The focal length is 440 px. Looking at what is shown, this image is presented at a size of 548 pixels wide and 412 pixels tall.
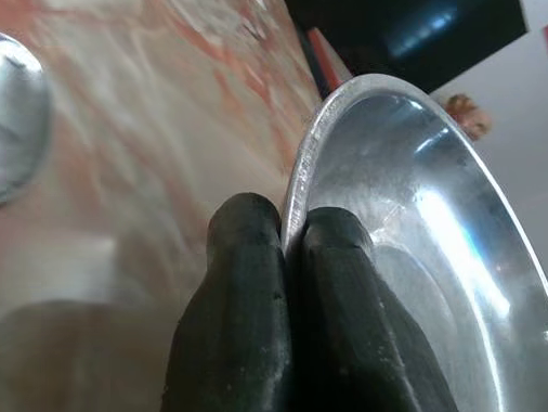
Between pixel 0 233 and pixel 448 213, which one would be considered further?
pixel 448 213

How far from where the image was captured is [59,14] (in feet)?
0.633

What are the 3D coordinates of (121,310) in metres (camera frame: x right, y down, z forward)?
(-0.049, 0.034, 0.140)

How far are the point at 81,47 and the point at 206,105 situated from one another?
0.095 metres

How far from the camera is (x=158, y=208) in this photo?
18.3cm

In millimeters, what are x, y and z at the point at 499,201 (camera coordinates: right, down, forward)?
(110, -2, 219)

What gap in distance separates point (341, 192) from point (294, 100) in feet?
1.115

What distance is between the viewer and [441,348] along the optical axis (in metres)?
0.194

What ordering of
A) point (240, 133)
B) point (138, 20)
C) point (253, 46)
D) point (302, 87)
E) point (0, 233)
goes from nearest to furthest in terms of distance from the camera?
point (0, 233) → point (138, 20) → point (240, 133) → point (253, 46) → point (302, 87)

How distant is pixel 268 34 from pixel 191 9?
0.212m

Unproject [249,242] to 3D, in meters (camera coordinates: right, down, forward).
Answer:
(-0.004, 0.006, 0.079)

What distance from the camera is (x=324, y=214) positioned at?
95 millimetres

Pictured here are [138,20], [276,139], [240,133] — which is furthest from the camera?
[276,139]

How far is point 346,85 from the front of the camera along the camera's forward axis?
124mm

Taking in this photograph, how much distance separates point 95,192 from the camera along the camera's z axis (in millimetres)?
157

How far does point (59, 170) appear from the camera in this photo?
5.80 inches

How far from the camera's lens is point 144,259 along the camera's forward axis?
0.161 meters

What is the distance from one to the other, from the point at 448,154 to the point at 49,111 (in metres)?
0.164

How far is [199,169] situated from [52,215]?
0.101 metres

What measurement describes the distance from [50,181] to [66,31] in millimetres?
88

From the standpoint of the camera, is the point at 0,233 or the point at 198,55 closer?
the point at 0,233

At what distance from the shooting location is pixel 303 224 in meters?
0.093

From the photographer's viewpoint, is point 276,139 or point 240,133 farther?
point 276,139
